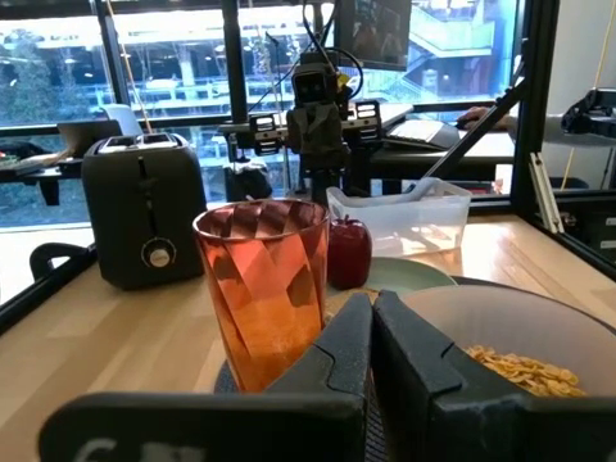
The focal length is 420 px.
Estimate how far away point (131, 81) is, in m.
3.08
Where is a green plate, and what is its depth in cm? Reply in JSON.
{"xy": [398, 275], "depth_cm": 52.4}
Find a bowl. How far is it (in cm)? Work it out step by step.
Pixel: (501, 318)
Edge pixels: (520, 354), (542, 296)
Size in pixels = sqrt((542 - 520)^2 + (354 - 296)^2) = 62 px
Real size: about 5.0 cm
Depth = focal length * real size / size in pixels = 420 * 5.0 / 62 = 33.9 cm
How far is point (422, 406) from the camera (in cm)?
6.1
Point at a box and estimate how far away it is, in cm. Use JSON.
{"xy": [413, 220], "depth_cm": 58.1}
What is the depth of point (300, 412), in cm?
3.5
